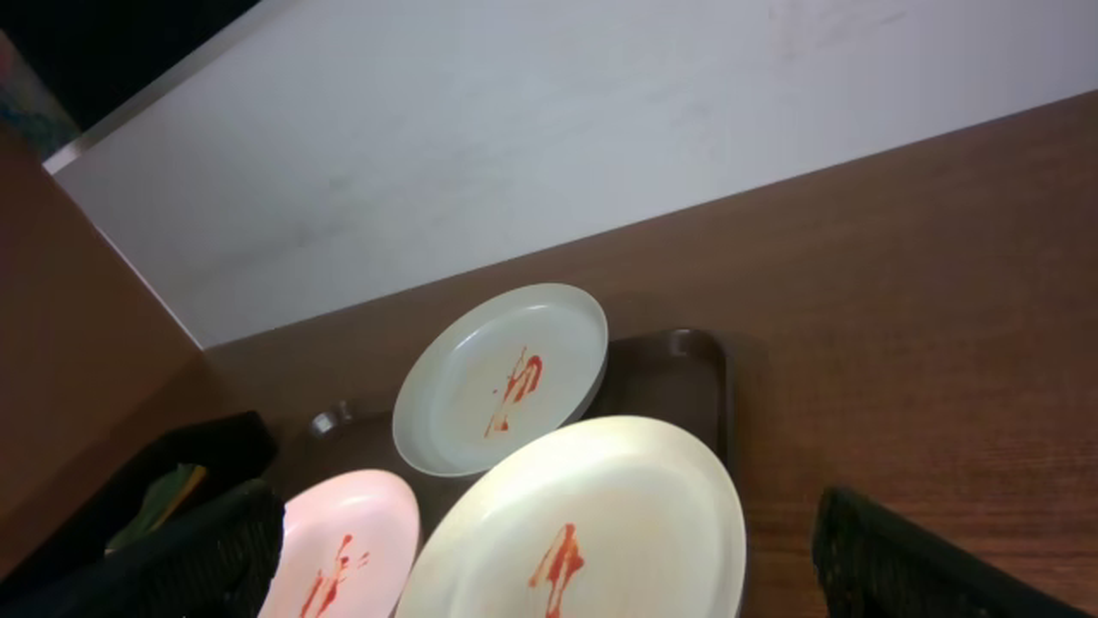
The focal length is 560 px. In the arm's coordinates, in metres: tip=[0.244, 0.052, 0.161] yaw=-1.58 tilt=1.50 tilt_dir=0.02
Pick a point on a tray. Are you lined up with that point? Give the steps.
Tray: pixel (669, 368)
Spot straight below the gripper: below the picture
Offset right in the picture ≈ 0.016 m
Offset up in the picture ≈ 0.254 m
Picture right, in the arm's axes = (cos(yaw), sin(yaw)) = (cos(-1.58), sin(-1.58)) = (-0.009, -1.000)
Picture up, in the arm's axes = (-sin(yaw), cos(yaw)) = (1.000, -0.009)
Move = offset right * picture right + offset up * picture up = 0.016 * (-0.009, -1.000) + 0.254 * (1.000, -0.009) = (0.254, -0.018) m
New position = tip + move = (0.244, 0.052) + (0.254, -0.018) = (0.498, 0.034) m
Length of the move = sqrt(0.254^2 + (-0.018)^2) = 0.255 m
Lined up (within 0.02 m)? 0.255 >= 0.02, so no
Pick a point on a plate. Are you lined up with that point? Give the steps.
Plate: pixel (592, 533)
Spot straight below the gripper: below the picture
Offset right in the picture ≈ -0.047 m
Offset up in the picture ≈ 0.130 m
Picture right, in the arm's axes = (cos(yaw), sin(yaw)) = (cos(-1.58), sin(-1.58)) = (-0.009, -1.000)
Picture up, in the arm's axes = (-sin(yaw), cos(yaw)) = (1.000, -0.009)
Move = offset right * picture right + offset up * picture up = -0.047 * (-0.009, -1.000) + 0.130 * (1.000, -0.009) = (0.130, 0.046) m
New position = tip + move = (0.244, 0.052) + (0.130, 0.046) = (0.374, 0.098) m
Length of the move = sqrt(0.130^2 + 0.046^2) = 0.138 m
Lined up (within 0.02 m)? 0.138 >= 0.02, so no
